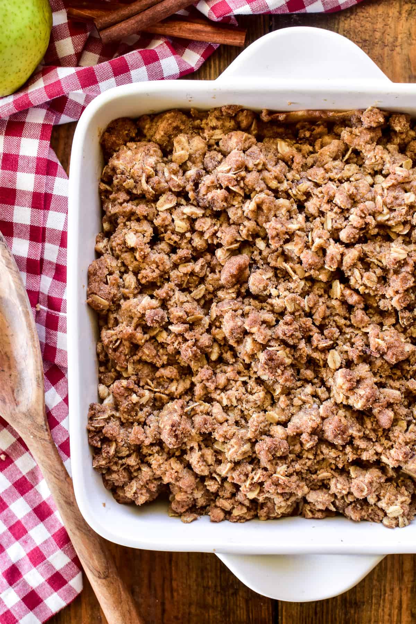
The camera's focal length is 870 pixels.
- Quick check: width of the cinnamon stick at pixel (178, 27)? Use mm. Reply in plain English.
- Best guess: 10 millimetres.
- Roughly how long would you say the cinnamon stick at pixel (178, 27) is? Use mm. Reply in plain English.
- 95 millimetres end to end.
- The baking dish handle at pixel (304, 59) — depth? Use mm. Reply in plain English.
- Maybe 424 millimetres.
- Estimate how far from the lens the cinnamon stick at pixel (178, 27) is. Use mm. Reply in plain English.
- Maybe 457 millimetres.
